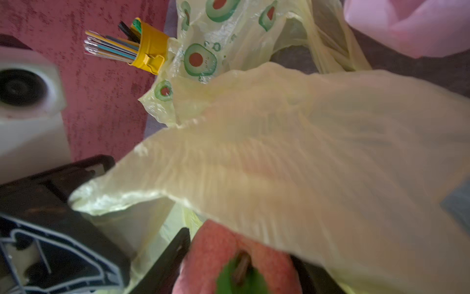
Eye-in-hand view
How far must the jaws travel forward to reach the level of the yellow-green plastic bag at (x=230, y=37) (cm)? Leave out the unit.
Answer: 27.1
I need to line up with the leaf at (x=257, y=279). How far sideways (cm)? Leave out the unit. Positive means left.
Answer: -0.9
As viewed from the wrist camera, by how much is the yellow-green plastic bag at (x=230, y=37) above or below the gripper's line (cm)? Leave out the unit. Use signs: + is up.
Answer: 11.4
Estimate the left/right move needed to align the gripper with the yellow-green plastic bag at (x=230, y=37). Use cm. Leave out the unit. Positive means left.
Answer: 0.5
